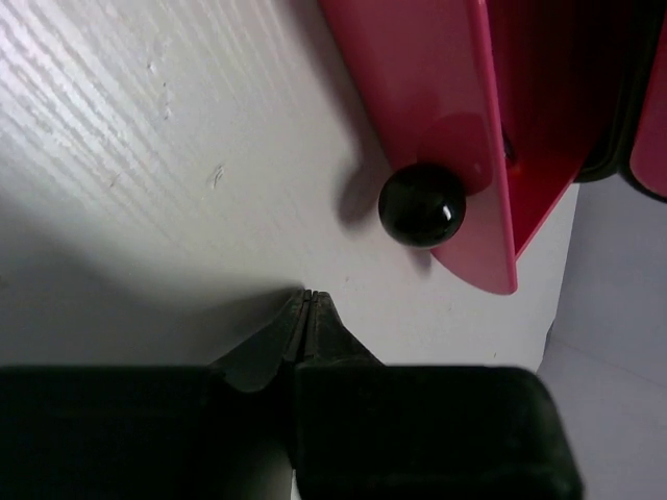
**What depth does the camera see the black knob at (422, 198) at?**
13.6 cm.

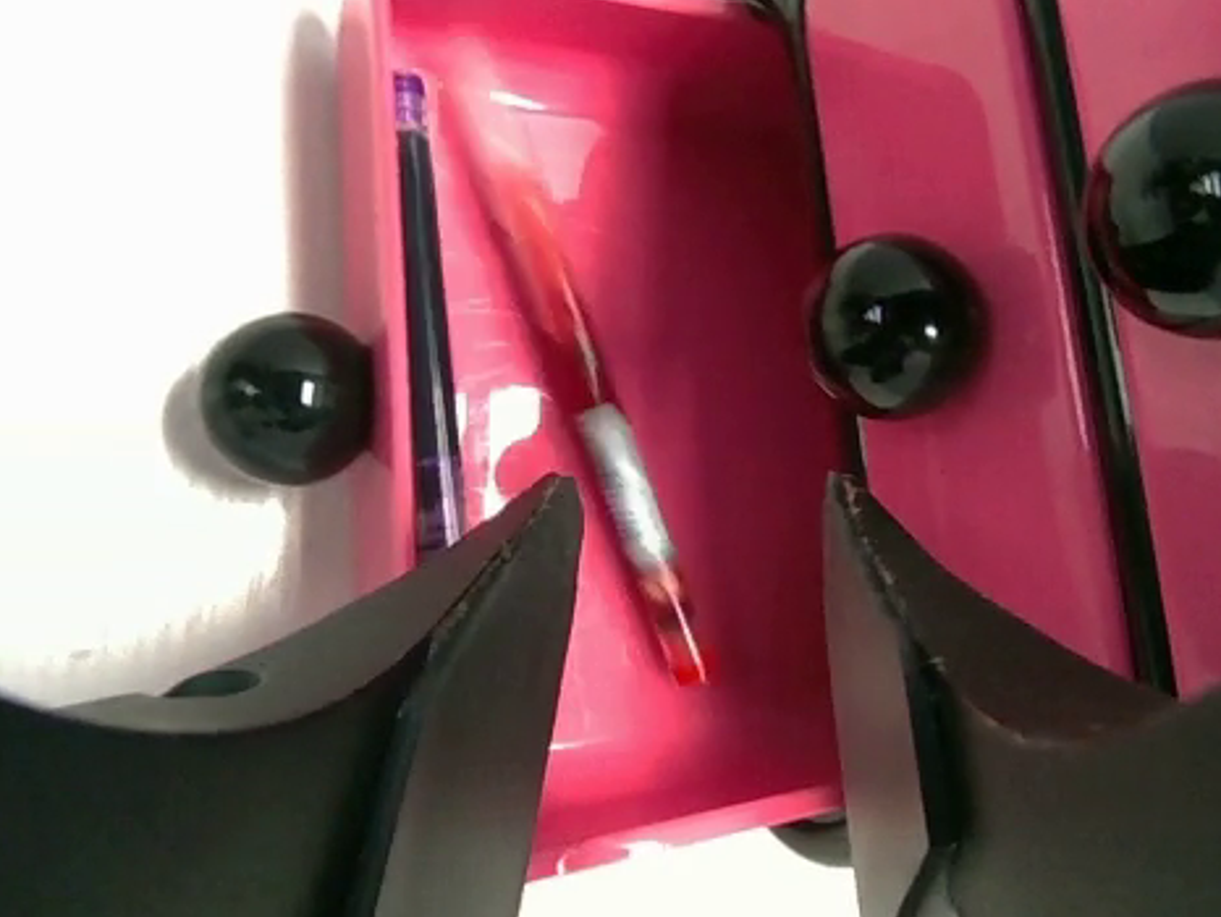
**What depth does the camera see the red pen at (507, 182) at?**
22.4 cm.

